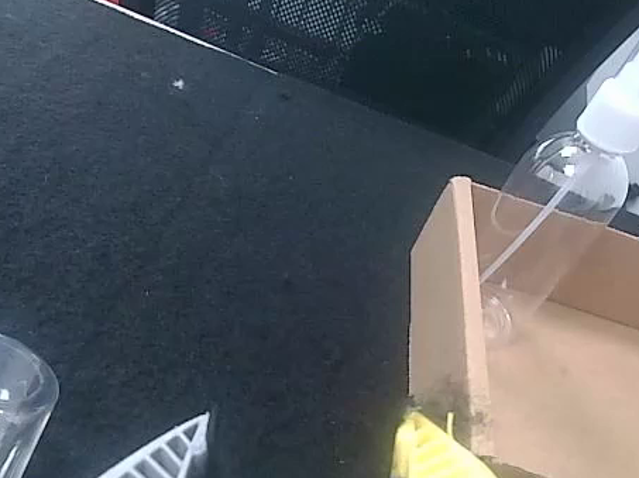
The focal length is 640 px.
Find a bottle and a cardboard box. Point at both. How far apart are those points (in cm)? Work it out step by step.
Bottle: at (573, 175), depth ~ 24.9 cm
Cardboard box: at (607, 418), depth ~ 28.3 cm
Gap in the image plane ~ 10.4 cm
Depth gap = 28.3 - 24.9 = 3.4 cm
Total distance = sqrt(gap in the image plane**2 + depth gap**2) = sqrt(10.4**2 + 3.4**2) = 10.9 cm
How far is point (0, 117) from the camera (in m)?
0.29
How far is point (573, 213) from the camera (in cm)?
25.1
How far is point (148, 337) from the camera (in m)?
0.23
